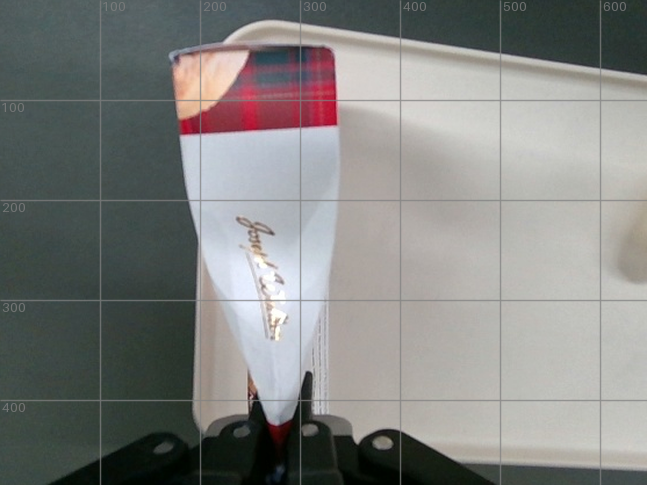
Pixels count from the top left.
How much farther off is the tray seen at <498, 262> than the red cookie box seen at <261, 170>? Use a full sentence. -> The tray seen at <498, 262> is farther from the camera than the red cookie box seen at <261, 170> by 16.6 cm.
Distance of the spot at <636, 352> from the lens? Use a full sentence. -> The depth at the spot at <636, 352> is 31.7 cm.
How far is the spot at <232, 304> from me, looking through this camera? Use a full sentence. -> From the viewpoint of this photo, the spot at <232, 304> is 12.4 cm away.
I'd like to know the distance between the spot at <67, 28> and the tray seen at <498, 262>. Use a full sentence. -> A string stretched from the spot at <67, 28> to the tray seen at <498, 262> would measure 27.5 cm.
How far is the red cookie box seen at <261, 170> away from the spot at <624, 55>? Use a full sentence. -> Going straight from the red cookie box seen at <261, 170> to the spot at <624, 55> covers 23.7 cm.
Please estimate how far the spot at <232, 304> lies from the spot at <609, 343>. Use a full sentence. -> The segment joining the spot at <232, 304> and the spot at <609, 343> has a length of 29.6 cm.
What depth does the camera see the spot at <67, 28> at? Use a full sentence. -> In this image, the depth of the spot at <67, 28> is roughly 22.5 cm.
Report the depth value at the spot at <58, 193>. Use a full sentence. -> The distance from the camera to the spot at <58, 193> is 25.1 cm.
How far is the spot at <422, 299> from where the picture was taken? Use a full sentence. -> From the viewpoint of this photo, the spot at <422, 299> is 28.8 cm away.
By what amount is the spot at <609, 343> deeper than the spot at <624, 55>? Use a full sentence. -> The additional distance from the camera to the spot at <609, 343>, beyond the spot at <624, 55>, is 6.4 cm.
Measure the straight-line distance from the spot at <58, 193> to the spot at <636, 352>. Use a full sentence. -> The vector from the spot at <58, 193> to the spot at <636, 352> has a length of 38.9 cm.
